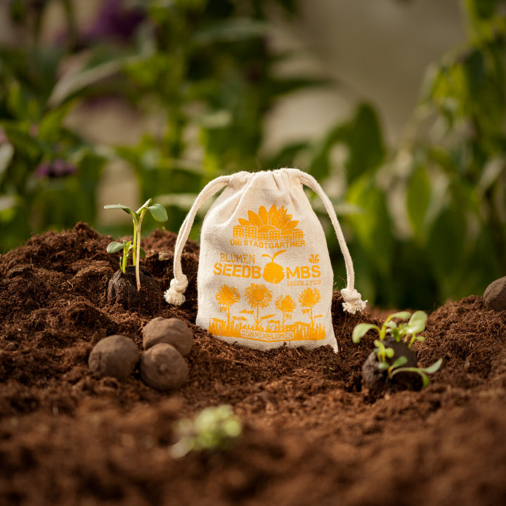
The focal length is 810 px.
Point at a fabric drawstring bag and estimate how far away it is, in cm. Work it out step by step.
Location: (264, 263)
Edge pixels: (236, 173), (289, 344)
Size in the image = √((289 - 236)² + (344 - 173)²) = 179 px
True size ≈ 11.3 cm
Distance = focal length × true size / size in the image = 810 × 11.3 / 179 = 51.1 cm
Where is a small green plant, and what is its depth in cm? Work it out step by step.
Location: (398, 336)
Edge pixels: (359, 323), (432, 372)
Size in the image = √((432 - 359)² + (372 - 323)²) = 88 px
True size ≈ 4.9 cm
Distance = focal length × true size / size in the image = 810 × 4.9 / 88 = 45.1 cm
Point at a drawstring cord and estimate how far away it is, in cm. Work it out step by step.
Location: (350, 289)
Edge pixels: (301, 171), (360, 310)
Size in the image = √((360 - 301)² + (310 - 171)²) = 151 px
True size ≈ 9.8 cm
Distance = focal length × true size / size in the image = 810 × 9.8 / 151 = 52.6 cm
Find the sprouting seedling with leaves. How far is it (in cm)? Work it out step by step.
Location: (137, 228)
Edge pixels: (124, 272), (147, 199)
Size in the image = √((147 - 124)² + (272 - 199)²) = 77 px
True size ≈ 4.8 cm
Distance = focal length × true size / size in the image = 810 × 4.8 / 77 = 50.5 cm
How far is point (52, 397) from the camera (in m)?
0.42
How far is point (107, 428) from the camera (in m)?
0.38
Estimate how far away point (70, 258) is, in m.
0.55
